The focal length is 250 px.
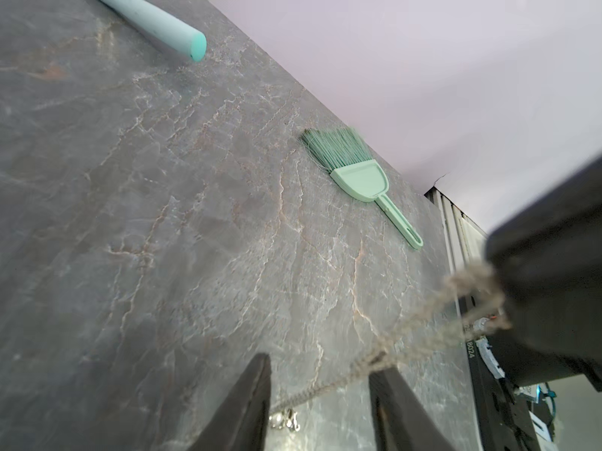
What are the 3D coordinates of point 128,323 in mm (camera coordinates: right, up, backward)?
(-80, -43, -124)

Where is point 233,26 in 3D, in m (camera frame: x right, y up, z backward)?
(-0.107, 0.302, -0.413)

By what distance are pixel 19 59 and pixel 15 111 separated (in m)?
0.048

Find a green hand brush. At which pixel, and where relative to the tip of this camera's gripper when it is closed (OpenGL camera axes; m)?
(357,176), offset (0.069, 0.110, -0.232)

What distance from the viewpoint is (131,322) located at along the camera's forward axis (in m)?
0.125

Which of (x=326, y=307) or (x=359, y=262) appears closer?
(x=326, y=307)

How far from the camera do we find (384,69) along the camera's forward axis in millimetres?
419

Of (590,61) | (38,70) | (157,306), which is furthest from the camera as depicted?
(590,61)

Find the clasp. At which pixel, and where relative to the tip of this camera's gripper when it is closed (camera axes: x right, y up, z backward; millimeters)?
[283, 420], offset (-14, -46, -38)

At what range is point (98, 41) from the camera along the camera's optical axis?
0.221m

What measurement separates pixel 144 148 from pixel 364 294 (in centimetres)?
19.9

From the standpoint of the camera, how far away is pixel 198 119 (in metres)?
0.233

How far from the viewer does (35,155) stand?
0.145m

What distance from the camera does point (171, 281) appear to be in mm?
144

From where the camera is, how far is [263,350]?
0.487ft

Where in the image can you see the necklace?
(341, 384)

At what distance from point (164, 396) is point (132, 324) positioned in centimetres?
3.4

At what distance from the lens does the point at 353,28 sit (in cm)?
40.4

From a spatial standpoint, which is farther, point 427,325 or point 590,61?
point 590,61

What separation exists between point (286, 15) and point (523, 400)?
22.73 inches
